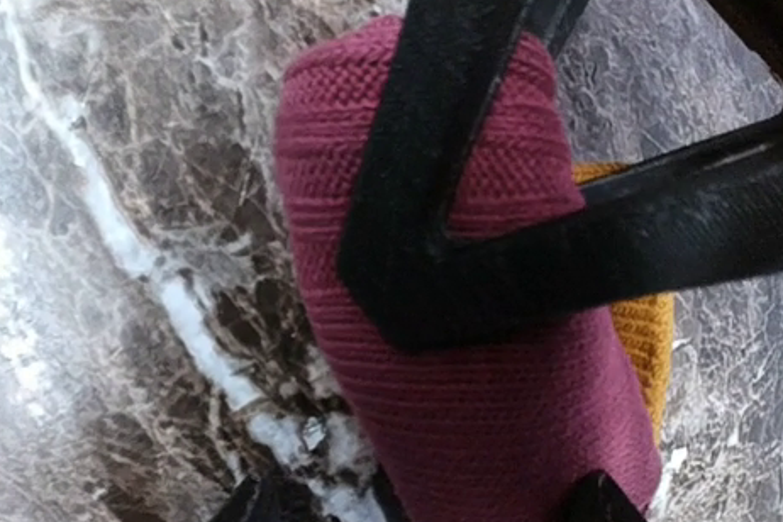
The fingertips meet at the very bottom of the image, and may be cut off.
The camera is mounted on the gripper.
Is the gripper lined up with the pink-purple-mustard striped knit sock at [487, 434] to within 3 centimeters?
yep

